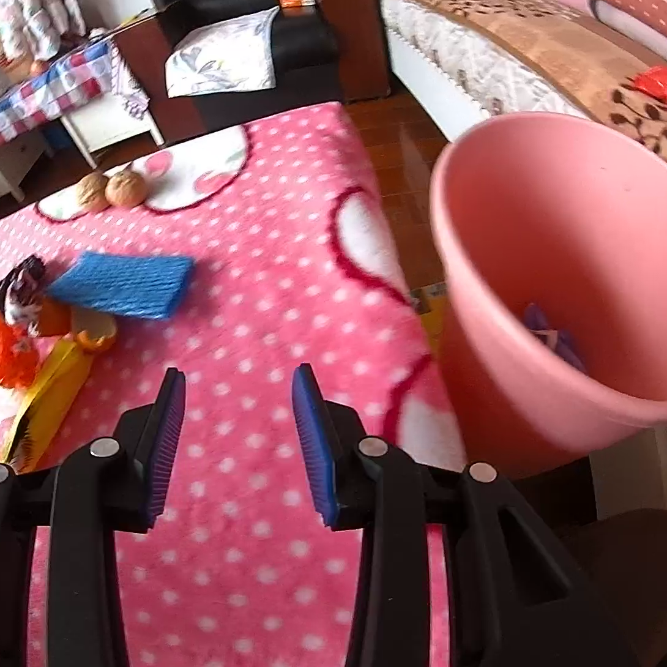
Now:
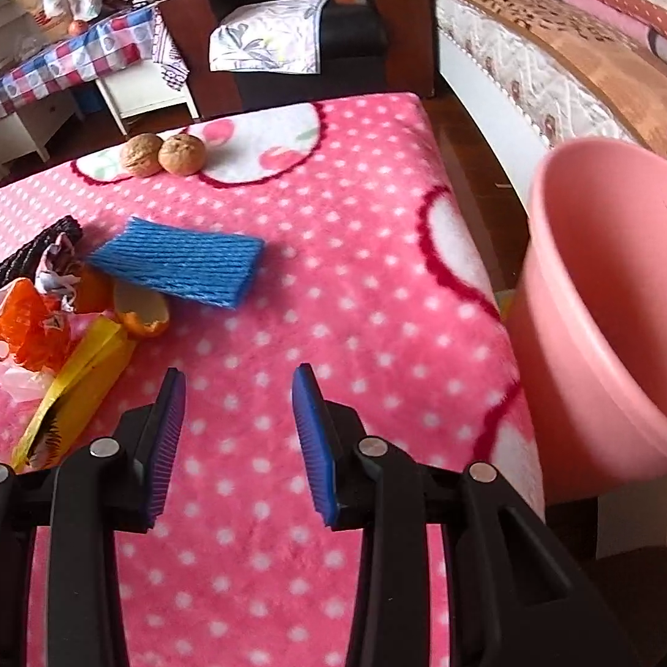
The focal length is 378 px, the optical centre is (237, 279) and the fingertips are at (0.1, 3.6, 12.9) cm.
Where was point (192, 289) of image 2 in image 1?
[130, 306]
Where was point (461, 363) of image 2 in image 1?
[366, 346]
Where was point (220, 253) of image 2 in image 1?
[156, 273]
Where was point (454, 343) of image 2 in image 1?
[360, 328]
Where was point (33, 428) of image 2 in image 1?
[11, 436]
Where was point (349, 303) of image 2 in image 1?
[267, 304]
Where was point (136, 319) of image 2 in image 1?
[87, 337]
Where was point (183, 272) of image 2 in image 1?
[124, 293]
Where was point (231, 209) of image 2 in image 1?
[169, 233]
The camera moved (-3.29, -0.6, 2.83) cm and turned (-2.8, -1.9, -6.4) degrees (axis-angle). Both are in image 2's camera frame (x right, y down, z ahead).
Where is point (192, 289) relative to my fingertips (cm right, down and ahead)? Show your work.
Match in image 1: (130, 306)
Lens distortion: small
Without the rotation = (130, 306) rotated by (2.8, 1.9, 6.4) degrees = (142, 276)
Disparity in x = 142 - 192 = -50 px
Pixels from centre = 142 - 237 = -95 px
Depth = (focal length · move right - pixels from centre · move ahead) / disparity = (378 · (-3.29) - (-95) · 2.83) / (-50) = (-1243.62 - (-268.85)) / (-50) = -974.77 / (-50) = 19.5 cm
Right of the camera = (x - centre x) · depth / focal length = (192 - 237) · 19.5 / 378 = -2.3 cm
Down from the camera = (y - centre y) · depth / focal length = (289 - 279) · 19.5 / 378 = 0.5 cm
From the fingertips = (right, down, depth) - fingertips = (-2.3, 0.5, 19.5) - (0.1, 3.6, 12.9) = (-2.4, -3.1, 6.6) cm
Between the fingers? no
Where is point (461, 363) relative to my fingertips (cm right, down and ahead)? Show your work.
Match in image 1: (366, 346)
Lens distortion: too large to triangulate
Depth by eye ≈ 13.8 cm
Right of the camera ≈ 9.6 cm
Down from the camera ≈ 3.6 cm
From the fingertips = (right, down, depth) - fingertips = (9.6, 3.6, 13.8) - (0.1, 3.6, 12.9) = (9.5, 0.0, 0.9) cm
Between the fingers? no
